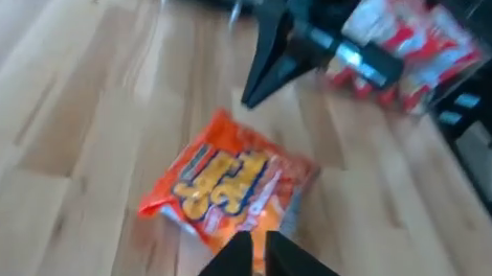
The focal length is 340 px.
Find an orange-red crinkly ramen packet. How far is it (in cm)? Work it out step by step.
Location: (232, 185)
Edges: (176, 159), (295, 228)
Apparent span = √((295 - 176)² + (228 - 159)²) = 138 px
Physical span ≈ 10.6 cm
Distance = focal length × physical span / apparent span = 340 × 10.6 / 138 = 26.1 cm
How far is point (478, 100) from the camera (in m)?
0.65
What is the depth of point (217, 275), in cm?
7.3
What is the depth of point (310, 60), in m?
0.28
